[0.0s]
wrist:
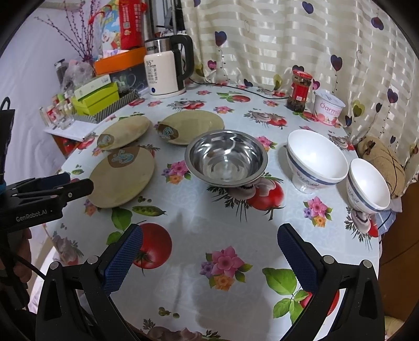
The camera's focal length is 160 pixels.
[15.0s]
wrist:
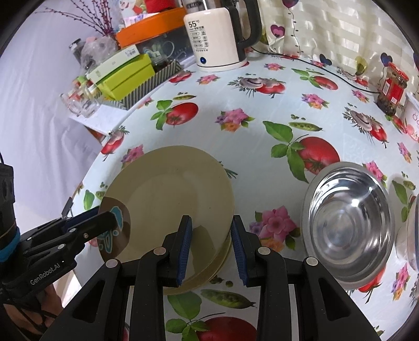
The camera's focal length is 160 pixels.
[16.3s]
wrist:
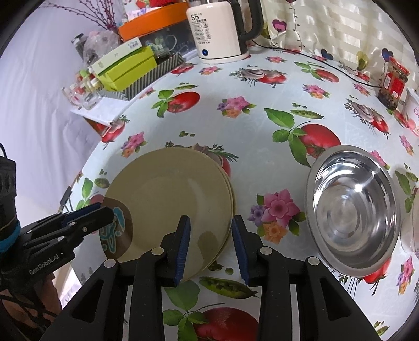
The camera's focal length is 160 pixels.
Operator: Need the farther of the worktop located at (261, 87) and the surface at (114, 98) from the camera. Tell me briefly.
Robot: Probably the surface at (114, 98).
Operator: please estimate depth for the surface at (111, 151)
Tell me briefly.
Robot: The depth is 26.4 centimeters.
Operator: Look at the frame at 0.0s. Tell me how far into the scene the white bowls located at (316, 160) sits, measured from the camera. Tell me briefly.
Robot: Looks like 23.5 centimeters.
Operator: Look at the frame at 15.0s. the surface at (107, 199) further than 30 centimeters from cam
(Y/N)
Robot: N
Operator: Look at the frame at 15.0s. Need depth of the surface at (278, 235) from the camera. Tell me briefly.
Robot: 15.0 centimeters, roughly.
